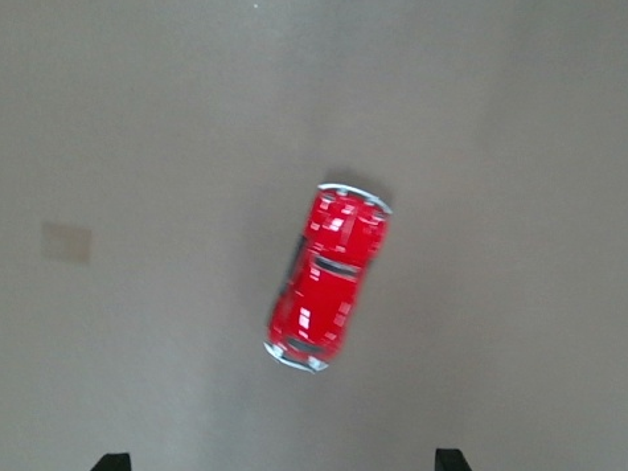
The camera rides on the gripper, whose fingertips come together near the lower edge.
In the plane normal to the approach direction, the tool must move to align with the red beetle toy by 1.7 cm to the right and 4.5 cm up.
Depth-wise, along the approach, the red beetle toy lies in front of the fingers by 12.8 cm.
